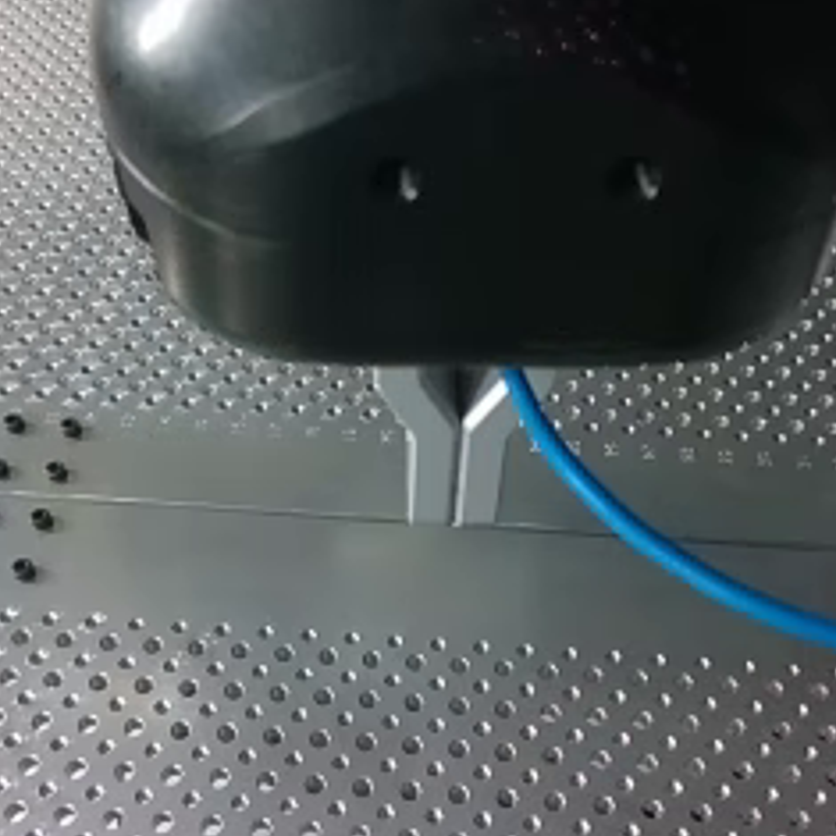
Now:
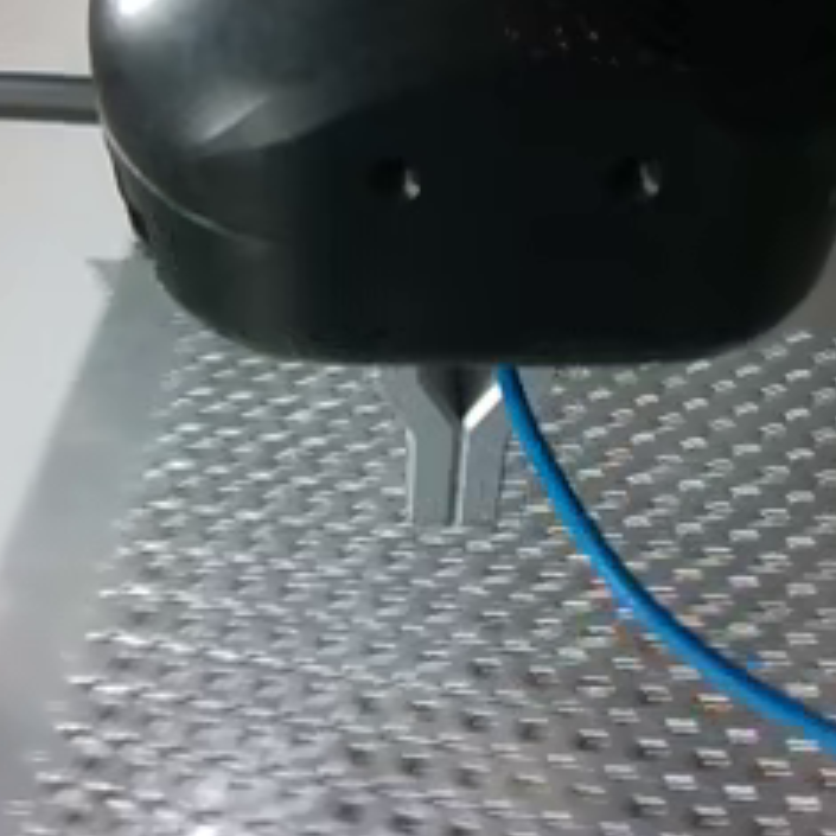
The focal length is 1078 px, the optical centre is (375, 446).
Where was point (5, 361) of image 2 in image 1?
out of view
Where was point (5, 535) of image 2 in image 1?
out of view
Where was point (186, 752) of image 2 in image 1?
out of view
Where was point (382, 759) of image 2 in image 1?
out of view
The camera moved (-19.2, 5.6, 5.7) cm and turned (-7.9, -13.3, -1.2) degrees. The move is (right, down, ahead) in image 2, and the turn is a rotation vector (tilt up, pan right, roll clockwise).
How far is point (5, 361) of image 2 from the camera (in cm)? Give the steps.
Match in image 1: out of view, so can't triangulate
Depth ≈ 54.3 cm
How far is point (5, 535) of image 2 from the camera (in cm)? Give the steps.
Match in image 1: out of view, so can't triangulate
Depth ≈ 47.9 cm
